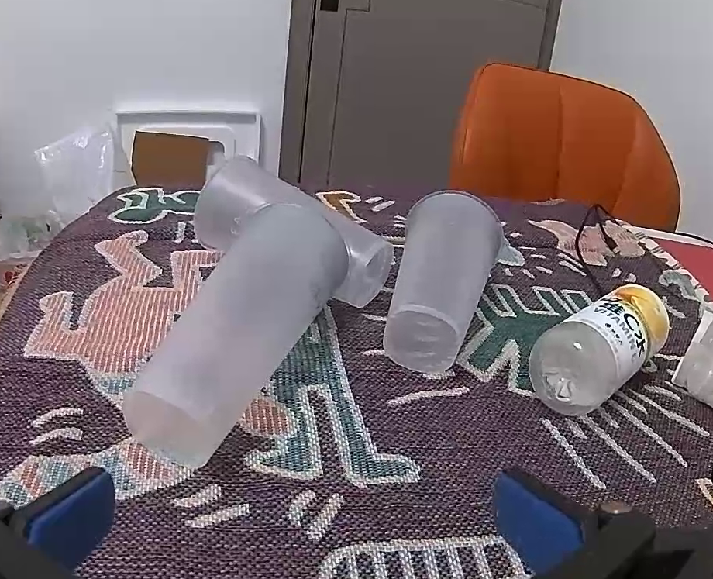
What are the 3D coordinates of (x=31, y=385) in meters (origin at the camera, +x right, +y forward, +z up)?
(-0.198, 0.309, -0.056)

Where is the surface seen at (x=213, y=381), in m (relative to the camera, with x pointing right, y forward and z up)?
(-0.071, 0.278, -0.046)

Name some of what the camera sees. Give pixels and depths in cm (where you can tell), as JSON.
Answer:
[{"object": "vitamin water bottle", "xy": [599, 352]}, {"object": "long cup", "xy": [234, 329], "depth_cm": 30.6}]

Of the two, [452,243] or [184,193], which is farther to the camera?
[184,193]

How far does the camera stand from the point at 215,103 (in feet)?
5.476

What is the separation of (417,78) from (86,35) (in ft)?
3.354

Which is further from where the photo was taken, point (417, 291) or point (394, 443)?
point (417, 291)

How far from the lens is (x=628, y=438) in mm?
348

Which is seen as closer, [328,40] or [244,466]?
[244,466]

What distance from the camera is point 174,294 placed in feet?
1.378

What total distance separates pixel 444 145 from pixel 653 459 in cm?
163.9

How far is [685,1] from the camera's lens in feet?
3.634

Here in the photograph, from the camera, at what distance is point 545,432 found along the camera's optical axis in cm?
34.5

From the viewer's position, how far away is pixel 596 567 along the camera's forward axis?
74mm

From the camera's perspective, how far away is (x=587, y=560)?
0.249 feet

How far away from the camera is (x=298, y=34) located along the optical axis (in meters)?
1.597

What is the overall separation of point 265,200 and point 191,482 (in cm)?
23.2

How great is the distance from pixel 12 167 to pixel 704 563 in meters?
1.973
